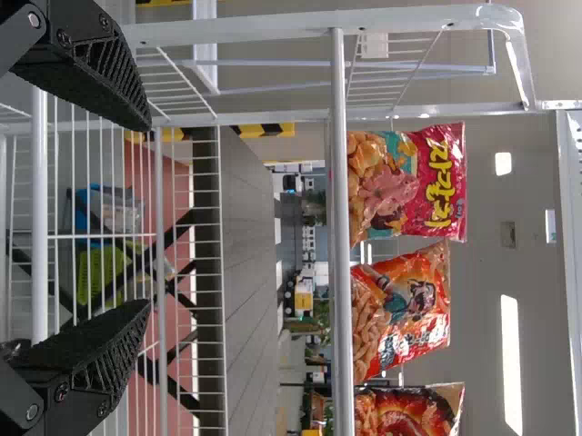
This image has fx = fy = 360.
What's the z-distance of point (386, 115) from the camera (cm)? The camera is 54.7 cm from point (386, 115).
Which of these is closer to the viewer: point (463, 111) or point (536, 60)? point (463, 111)
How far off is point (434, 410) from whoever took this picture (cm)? Estimated at 48.7 cm.
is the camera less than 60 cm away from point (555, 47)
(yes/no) No
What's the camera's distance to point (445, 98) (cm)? Around 150.0 cm.
